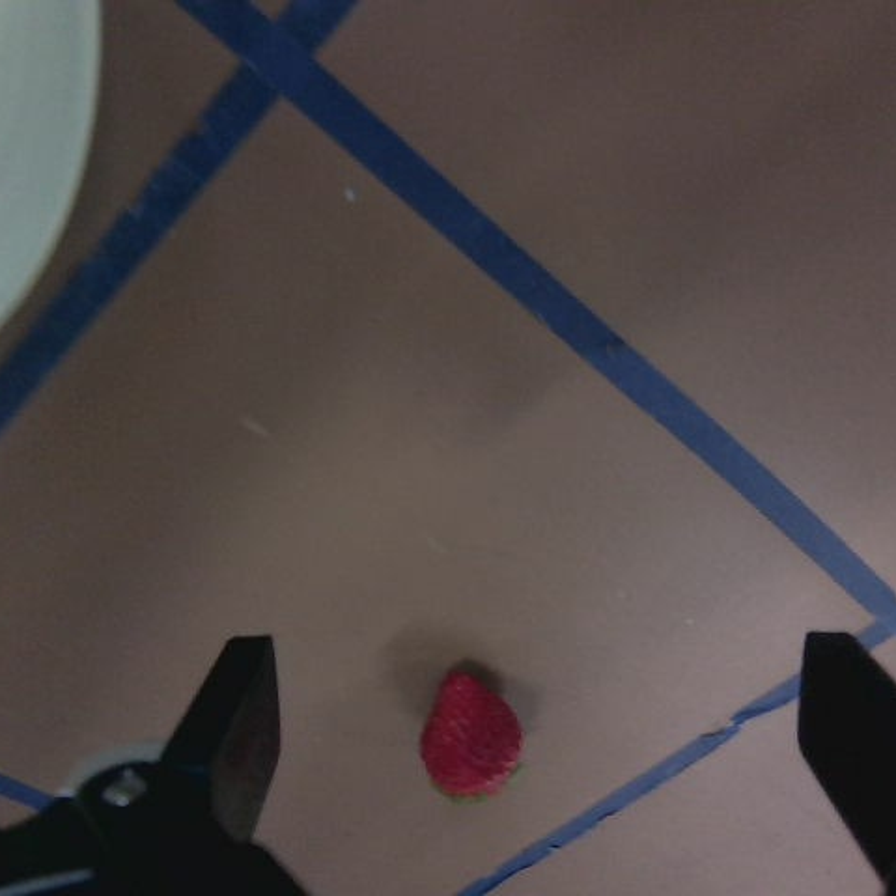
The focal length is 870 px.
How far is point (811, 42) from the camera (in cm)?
17.8
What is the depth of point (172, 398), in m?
0.213
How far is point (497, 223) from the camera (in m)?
0.195
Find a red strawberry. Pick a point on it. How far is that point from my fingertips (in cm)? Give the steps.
Where the fingertips would meet: pixel (534, 657), depth ≈ 15.9 cm
Red strawberry: pixel (471, 742), depth ≈ 25.6 cm
Ahead = object depth - fingertip depth = 25.6 - 15.9 = 9.7 cm
Right of the fingertips ≈ -1.2 cm
Down from the fingertips ≈ 4.9 cm
Distance = sqrt(ahead^2 + right^2 + down^2) = sqrt(9.7^2 + (-1.2)^2 + 4.9^2) = 10.9 cm
